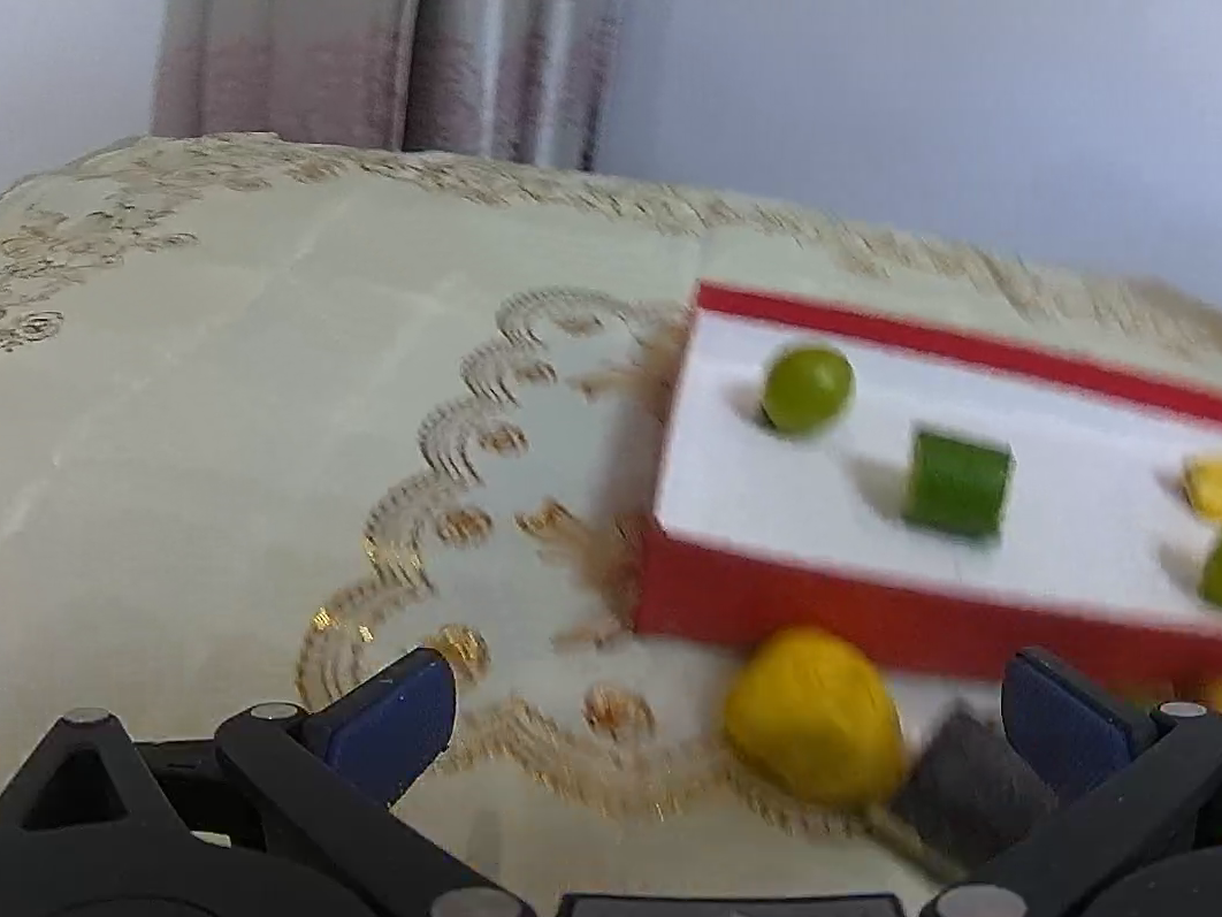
**How far is the yellow fruit @ 810,716 from me, looking through this camera in centimetres? No need to be exact.**
18 cm

**How wide is the green tomato @ 810,377 where the fingers would close on it in centimetres? No need to be exact.**
3 cm

